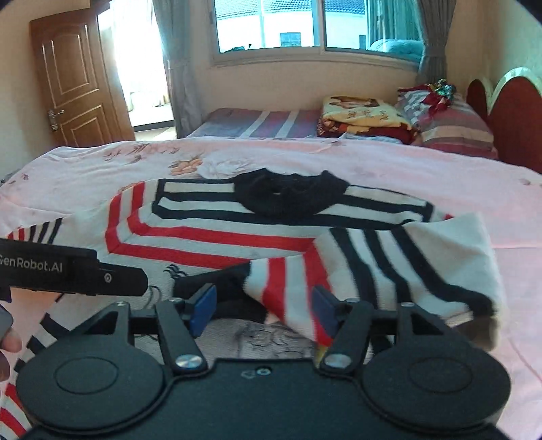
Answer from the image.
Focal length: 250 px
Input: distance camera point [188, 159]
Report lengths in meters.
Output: Its depth is about 0.457 meters.
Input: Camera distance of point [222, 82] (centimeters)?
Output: The camera is 168.1 centimeters from point [222, 82].
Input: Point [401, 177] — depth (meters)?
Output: I'd say 0.352 meters.
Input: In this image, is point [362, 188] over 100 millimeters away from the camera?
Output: yes
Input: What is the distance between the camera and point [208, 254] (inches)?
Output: I'd say 10.3 inches.
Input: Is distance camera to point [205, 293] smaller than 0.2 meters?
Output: yes
